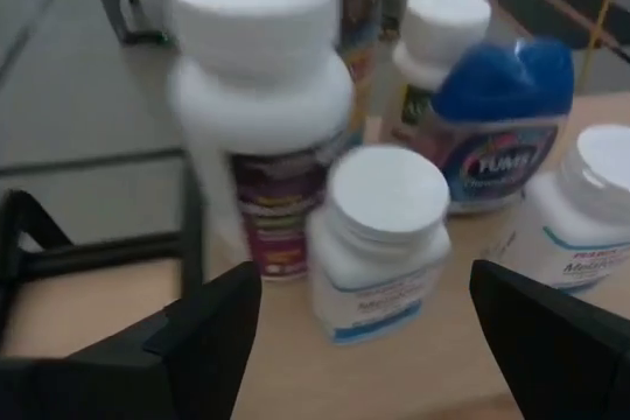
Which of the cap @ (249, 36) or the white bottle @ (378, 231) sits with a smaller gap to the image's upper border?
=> The cap.
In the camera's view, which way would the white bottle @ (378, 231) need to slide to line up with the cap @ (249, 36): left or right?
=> Left.
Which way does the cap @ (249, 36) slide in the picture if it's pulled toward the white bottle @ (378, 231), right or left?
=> Right.
